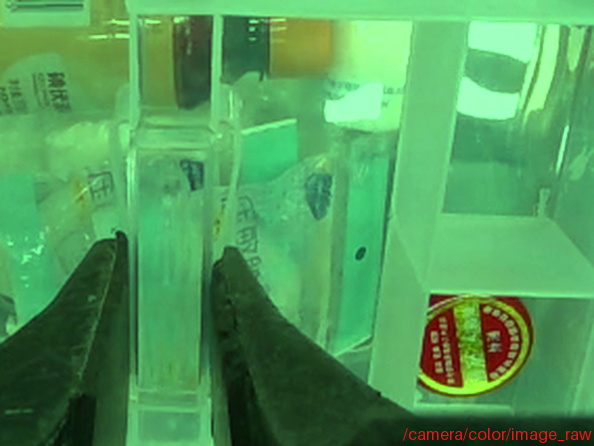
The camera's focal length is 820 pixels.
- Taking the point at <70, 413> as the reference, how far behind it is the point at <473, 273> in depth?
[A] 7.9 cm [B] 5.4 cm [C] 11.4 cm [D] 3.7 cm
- A
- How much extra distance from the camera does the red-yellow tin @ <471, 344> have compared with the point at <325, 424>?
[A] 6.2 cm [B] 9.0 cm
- B
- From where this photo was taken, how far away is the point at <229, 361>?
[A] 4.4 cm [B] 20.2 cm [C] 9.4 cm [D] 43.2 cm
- C
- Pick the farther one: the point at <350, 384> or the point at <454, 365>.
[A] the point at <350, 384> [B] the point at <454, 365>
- B
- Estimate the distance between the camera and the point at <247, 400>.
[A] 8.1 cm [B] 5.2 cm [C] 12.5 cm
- A
